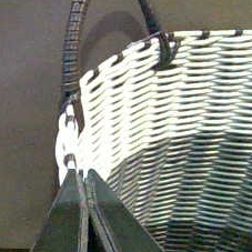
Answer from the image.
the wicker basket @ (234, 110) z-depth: 502 mm.
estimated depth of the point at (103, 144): 396 mm.
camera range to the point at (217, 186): 564 mm.
